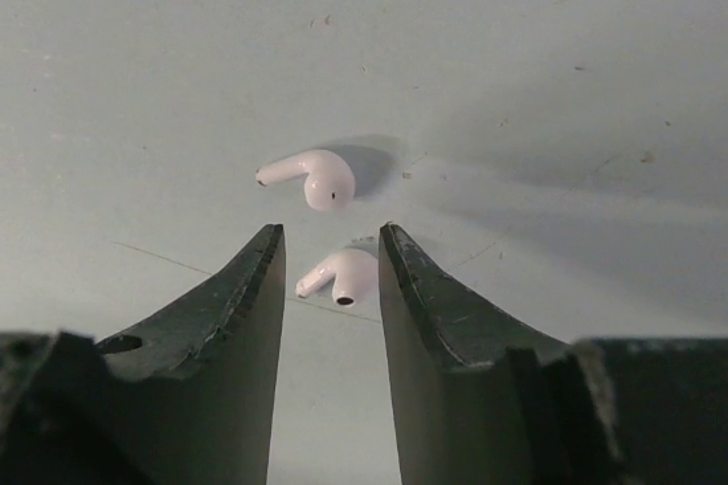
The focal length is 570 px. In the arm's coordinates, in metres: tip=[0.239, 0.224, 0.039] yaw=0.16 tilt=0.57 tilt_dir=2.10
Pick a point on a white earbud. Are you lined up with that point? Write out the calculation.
White earbud: pixel (330, 183)
Where the gripper would land: (351, 196)
Error right in the picture ≈ -0.006 m
Error up in the picture ≈ 0.004 m
Picture right, in the arm's axes = (cos(yaw), sin(yaw)) = (cos(0.16), sin(0.16)) = (0.987, 0.159)
Picture up, in the arm's axes = (-sin(yaw), cos(yaw)) = (-0.159, 0.987)
Move = error right × picture right + error up × picture up = -0.006 × (0.987, 0.159) + 0.004 × (-0.159, 0.987) = (-0.007, 0.003) m
New position = tip + move = (0.239, 0.224) + (-0.007, 0.003) = (0.232, 0.227) m
Length of the move = √((-0.007)² + 0.003²) = 0.008 m
Lined up (within 0.02 m)? 0.008 < 0.02, so yes
